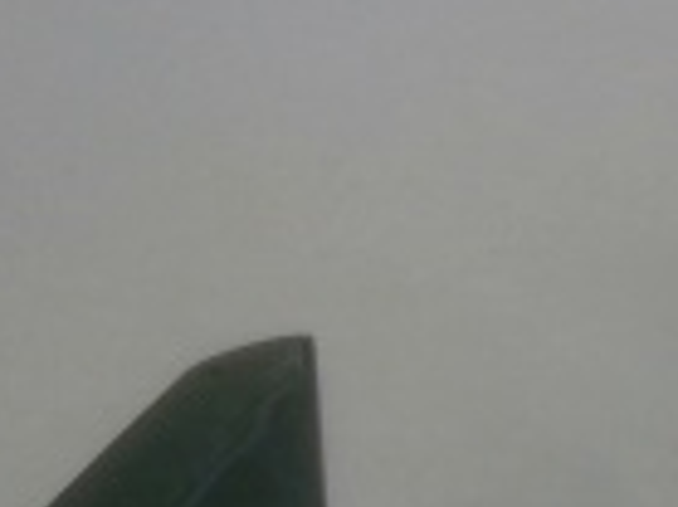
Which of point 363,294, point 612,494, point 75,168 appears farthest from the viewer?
point 75,168

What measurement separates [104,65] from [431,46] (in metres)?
0.080

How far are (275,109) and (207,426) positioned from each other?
16.7 centimetres

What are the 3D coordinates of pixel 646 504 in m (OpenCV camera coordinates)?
(0.046, 0.038, 0.155)

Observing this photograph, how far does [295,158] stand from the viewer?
233 millimetres

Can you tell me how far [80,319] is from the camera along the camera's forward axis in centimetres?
21.7

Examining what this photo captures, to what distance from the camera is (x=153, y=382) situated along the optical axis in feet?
0.658

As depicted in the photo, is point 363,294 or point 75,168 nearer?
point 363,294

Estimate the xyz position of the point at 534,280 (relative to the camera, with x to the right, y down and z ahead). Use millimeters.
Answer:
(36, 5, 193)

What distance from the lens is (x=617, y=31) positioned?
0.236 m

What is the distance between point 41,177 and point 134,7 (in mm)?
63

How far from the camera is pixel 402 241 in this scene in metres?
0.208

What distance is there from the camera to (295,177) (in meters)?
0.229

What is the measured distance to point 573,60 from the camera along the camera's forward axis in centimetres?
23.3

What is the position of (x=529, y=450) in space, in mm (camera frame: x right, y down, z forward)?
(30, 32, 168)

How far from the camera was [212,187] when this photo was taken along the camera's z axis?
234 millimetres

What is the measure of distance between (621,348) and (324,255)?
0.206 feet

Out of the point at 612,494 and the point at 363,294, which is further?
the point at 363,294

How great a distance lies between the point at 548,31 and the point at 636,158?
1.93 inches

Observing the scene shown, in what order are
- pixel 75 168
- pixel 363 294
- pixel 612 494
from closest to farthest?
pixel 612 494, pixel 363 294, pixel 75 168

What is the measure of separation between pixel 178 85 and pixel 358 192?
63 mm

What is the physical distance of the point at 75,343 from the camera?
212mm

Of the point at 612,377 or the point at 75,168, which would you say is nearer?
the point at 612,377
